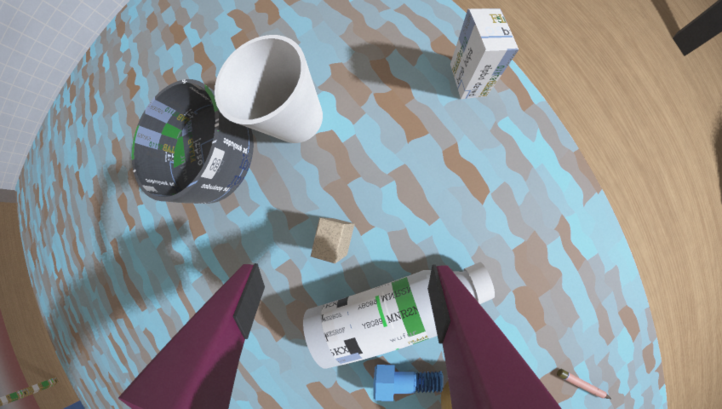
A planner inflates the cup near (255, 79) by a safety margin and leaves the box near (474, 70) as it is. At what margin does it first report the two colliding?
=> 11 centimetres
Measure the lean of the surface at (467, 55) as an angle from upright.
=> 0°
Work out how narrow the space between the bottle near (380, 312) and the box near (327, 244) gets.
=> 3 centimetres
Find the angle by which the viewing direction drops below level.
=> 83°
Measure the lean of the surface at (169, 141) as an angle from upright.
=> 3°
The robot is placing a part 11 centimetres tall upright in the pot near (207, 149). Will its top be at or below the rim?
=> nope
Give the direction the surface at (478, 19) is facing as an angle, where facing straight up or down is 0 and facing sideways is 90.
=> 1°
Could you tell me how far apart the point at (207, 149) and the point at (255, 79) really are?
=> 10 centimetres
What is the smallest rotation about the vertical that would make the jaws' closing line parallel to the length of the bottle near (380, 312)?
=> 20°
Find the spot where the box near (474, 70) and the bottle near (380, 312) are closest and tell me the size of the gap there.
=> 14 centimetres
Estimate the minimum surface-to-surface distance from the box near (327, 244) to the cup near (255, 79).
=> 7 centimetres
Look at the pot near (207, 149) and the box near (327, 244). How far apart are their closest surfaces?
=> 9 centimetres
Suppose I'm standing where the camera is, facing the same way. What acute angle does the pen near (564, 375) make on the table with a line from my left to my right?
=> 33°
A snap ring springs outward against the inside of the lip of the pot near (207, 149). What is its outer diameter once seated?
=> 10 centimetres
